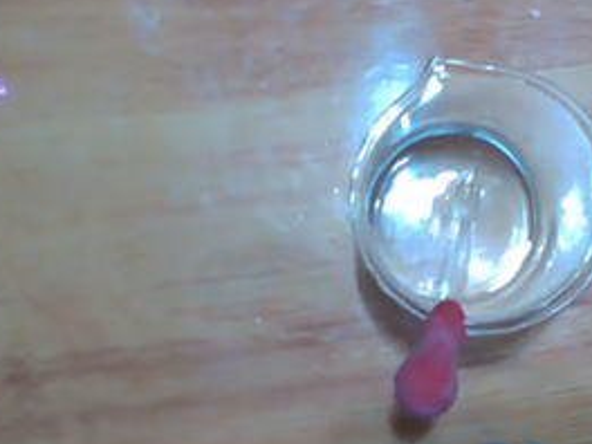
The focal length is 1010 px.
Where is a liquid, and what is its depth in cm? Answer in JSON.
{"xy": [451, 198], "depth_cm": 35.1}
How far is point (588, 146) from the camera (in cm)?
35.4
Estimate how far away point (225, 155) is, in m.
0.360
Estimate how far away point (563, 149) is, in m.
0.354
